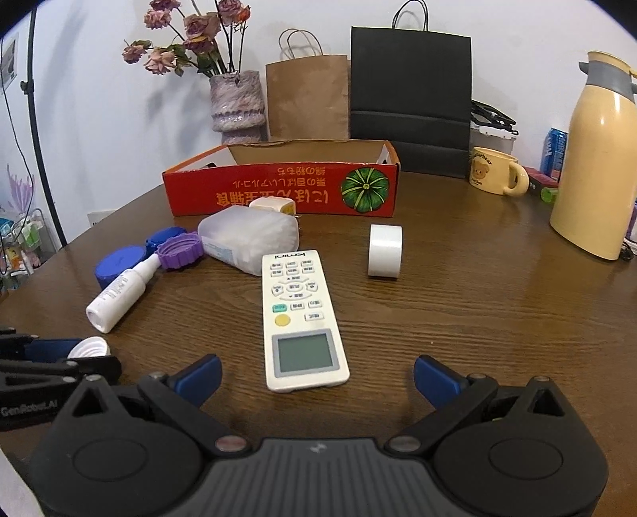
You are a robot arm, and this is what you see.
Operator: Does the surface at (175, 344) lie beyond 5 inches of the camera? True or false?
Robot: true
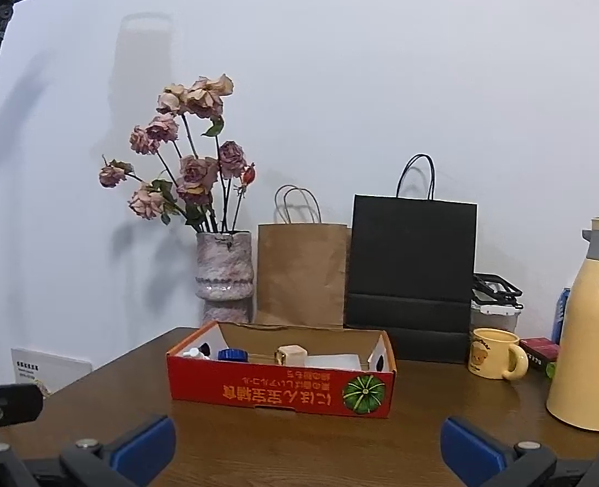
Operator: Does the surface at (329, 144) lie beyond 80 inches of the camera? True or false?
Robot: false
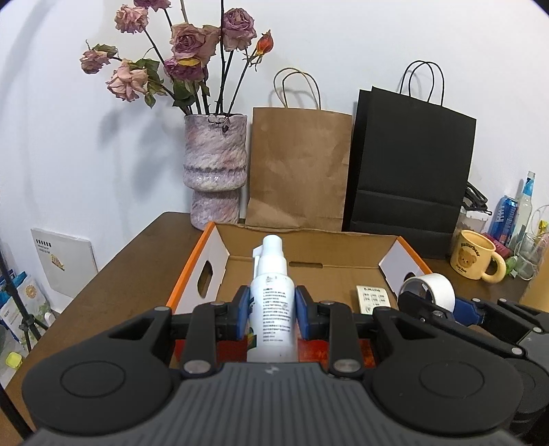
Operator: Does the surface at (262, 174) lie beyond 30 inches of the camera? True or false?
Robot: false
